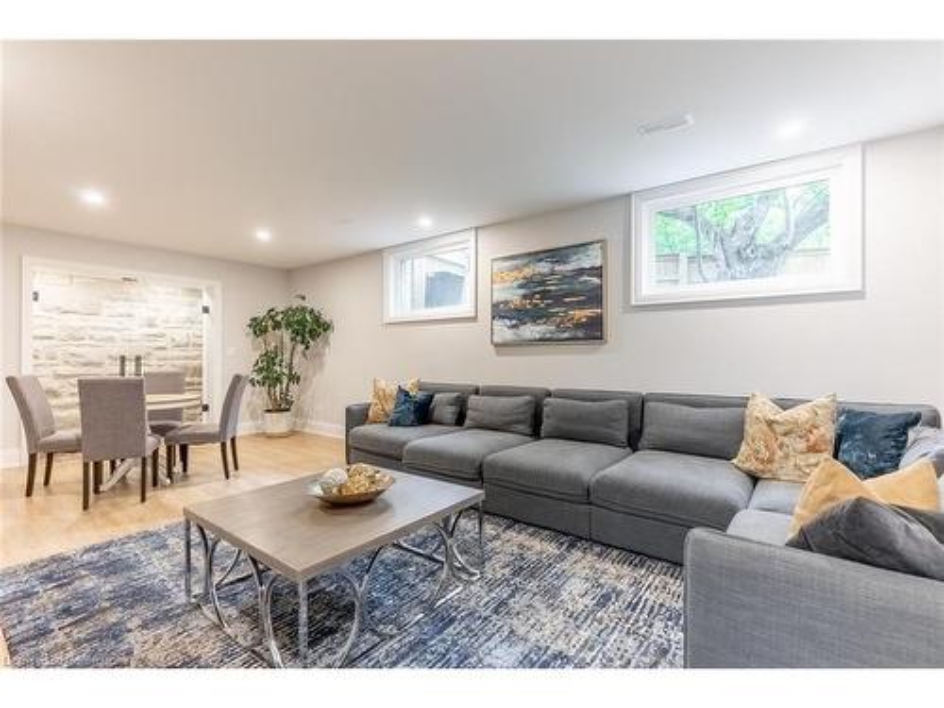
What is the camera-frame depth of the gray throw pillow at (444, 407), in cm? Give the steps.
Opposite edges: (429, 409), (462, 409)
Actual size parallel to the image plane ≈ 30.5 cm
Apparent size = 462 - 429 = 33 px
Focal length ≈ 430 px
Depth = focal length * actual size / apparent size = 430 * 30.5 / 33 = 397.4 cm
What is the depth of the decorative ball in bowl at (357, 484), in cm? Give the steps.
Opposite edges: (310, 491), (394, 479)
Actual size parallel to the image plane ≈ 37.9 cm
Apparent size = sqrt((394 - 310)^2 + (491 - 479)^2) = 85 px
Depth = focal length * actual size / apparent size = 430 * 37.9 / 85 = 191.7 cm
